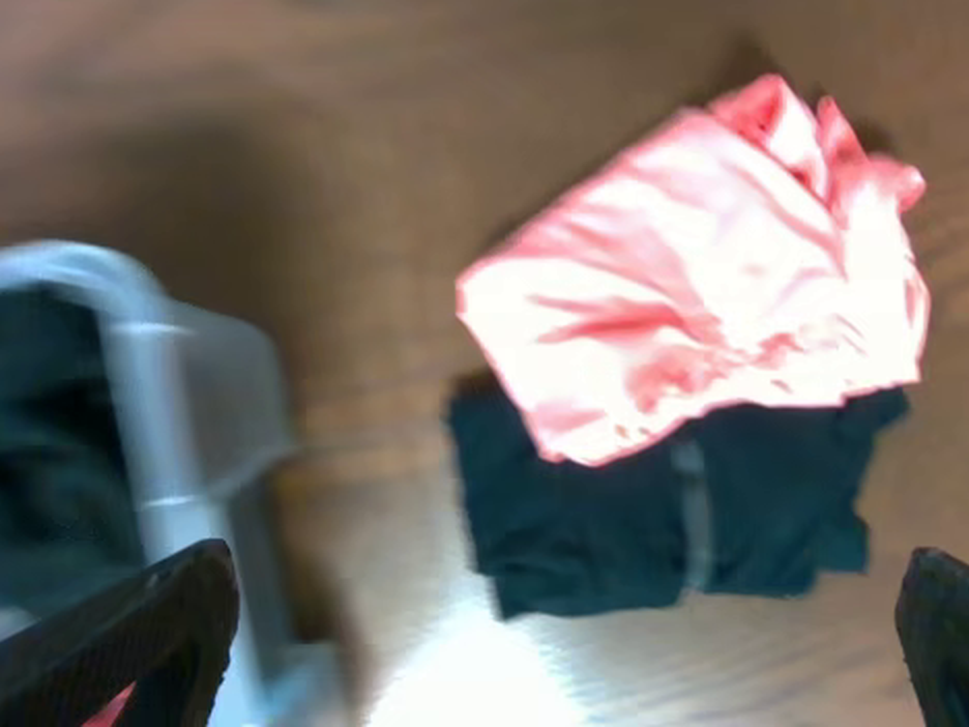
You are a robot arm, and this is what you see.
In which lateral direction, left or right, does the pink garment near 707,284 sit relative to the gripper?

For the pink garment near 707,284, it's right.

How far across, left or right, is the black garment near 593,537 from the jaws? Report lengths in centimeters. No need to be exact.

1 cm right, approximately.

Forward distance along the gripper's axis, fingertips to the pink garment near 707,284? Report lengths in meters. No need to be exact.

I'd say 0.21 m.

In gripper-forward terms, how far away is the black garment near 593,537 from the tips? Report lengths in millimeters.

178 mm in the pointing direction.

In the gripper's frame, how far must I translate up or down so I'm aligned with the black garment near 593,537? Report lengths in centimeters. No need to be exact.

Move 14 cm down.

